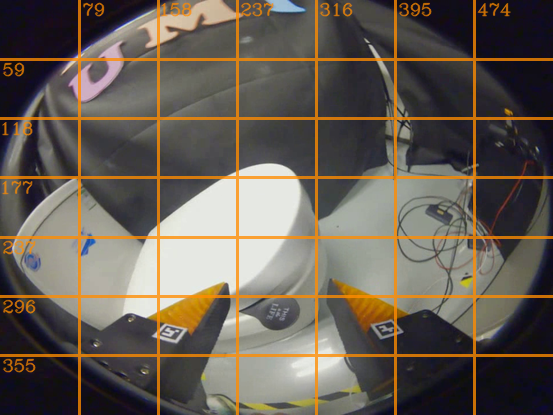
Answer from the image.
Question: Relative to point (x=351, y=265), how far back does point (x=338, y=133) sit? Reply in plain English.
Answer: Roughly 10.3 centimetres.

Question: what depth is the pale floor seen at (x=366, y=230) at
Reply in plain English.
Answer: 64.8 centimetres.

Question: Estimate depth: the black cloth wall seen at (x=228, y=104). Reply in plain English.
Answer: 52.4 centimetres.

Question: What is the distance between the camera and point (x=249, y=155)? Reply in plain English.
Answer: 64.7 centimetres.

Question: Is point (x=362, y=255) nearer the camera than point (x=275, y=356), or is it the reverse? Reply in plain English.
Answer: Point (x=275, y=356), I think.

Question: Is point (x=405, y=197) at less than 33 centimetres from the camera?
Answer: no

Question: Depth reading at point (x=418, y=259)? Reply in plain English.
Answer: It's roughly 44.5 centimetres from the lens.

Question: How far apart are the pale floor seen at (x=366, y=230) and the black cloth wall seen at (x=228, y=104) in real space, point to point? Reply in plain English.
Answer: That's roughly 71.0 centimetres.

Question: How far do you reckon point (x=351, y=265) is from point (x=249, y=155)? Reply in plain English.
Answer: About 55.7 centimetres, straight-line.

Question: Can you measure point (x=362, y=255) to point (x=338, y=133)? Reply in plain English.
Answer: Around 53.0 centimetres.

